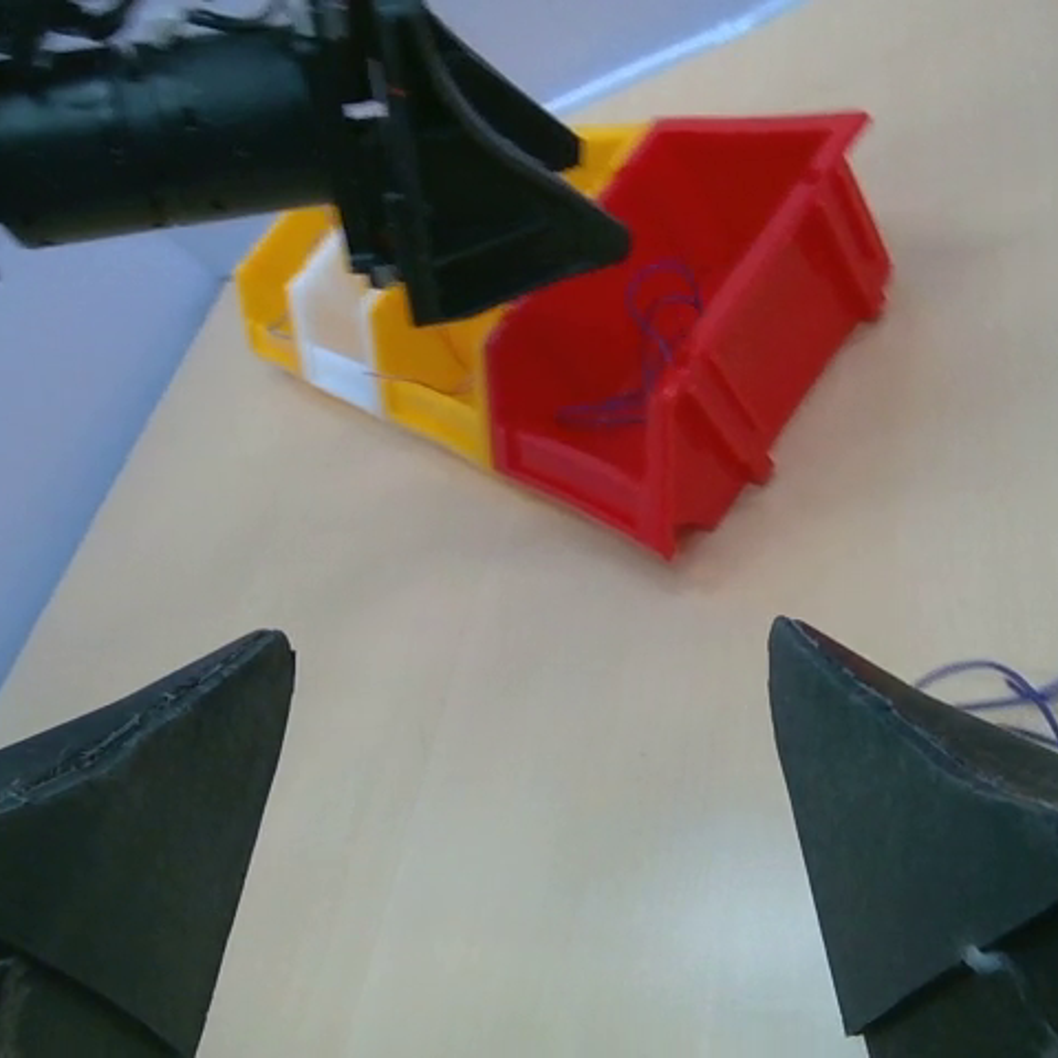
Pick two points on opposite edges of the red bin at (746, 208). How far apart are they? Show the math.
True size ≈ 18.8 cm
Edge pixels: (564, 501), (828, 116)
Apparent size = √((828 − 564)² + (501 − 116)²) = 467 px
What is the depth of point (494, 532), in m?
0.448
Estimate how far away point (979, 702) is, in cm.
27.1
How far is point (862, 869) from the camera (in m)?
0.106
